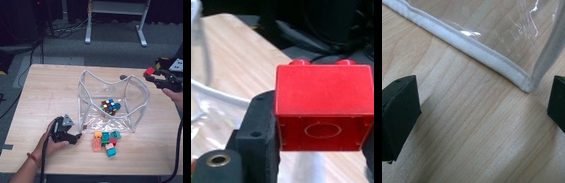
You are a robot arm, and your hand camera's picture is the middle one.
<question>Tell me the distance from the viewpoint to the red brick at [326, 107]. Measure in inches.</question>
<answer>3 inches.</answer>
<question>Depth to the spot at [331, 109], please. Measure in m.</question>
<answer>0.08 meters.</answer>
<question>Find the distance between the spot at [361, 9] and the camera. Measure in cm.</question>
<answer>179 centimeters.</answer>
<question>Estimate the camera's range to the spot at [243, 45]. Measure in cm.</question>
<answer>62 centimeters.</answer>
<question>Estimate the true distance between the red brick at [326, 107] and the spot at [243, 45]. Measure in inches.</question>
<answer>22 inches.</answer>
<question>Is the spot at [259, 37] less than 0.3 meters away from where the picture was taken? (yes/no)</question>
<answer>No.</answer>
